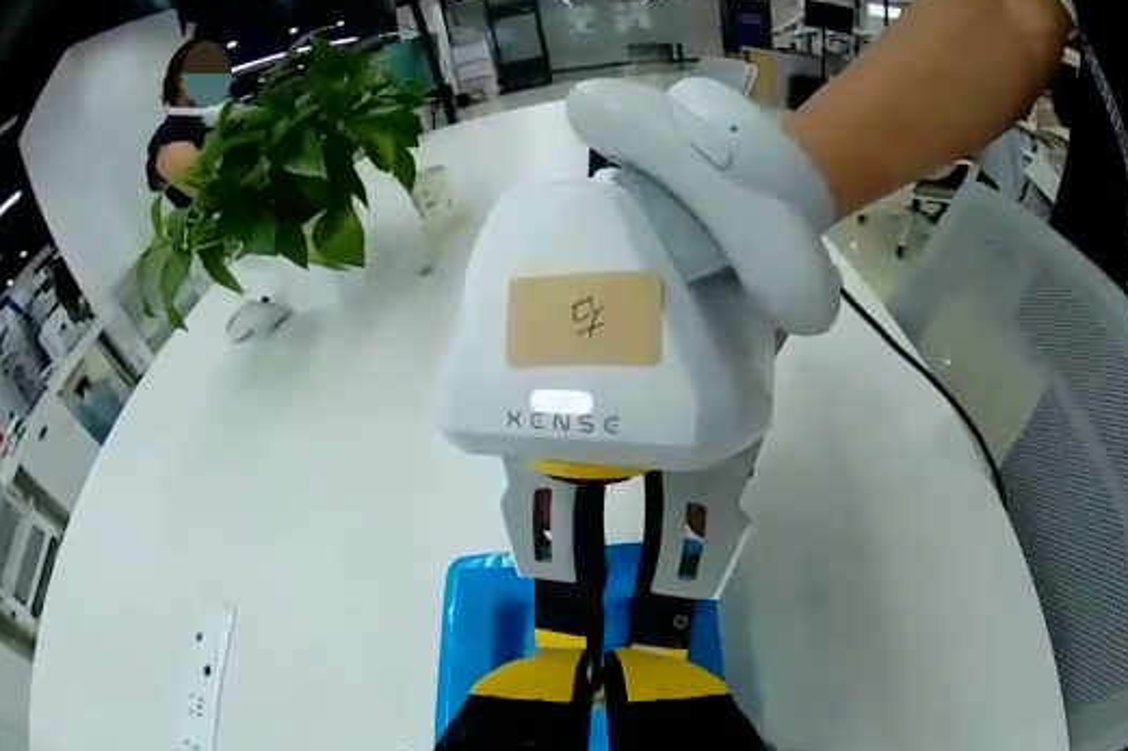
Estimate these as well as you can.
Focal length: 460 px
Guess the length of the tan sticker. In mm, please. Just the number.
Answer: 25
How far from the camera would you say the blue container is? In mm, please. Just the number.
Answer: 224
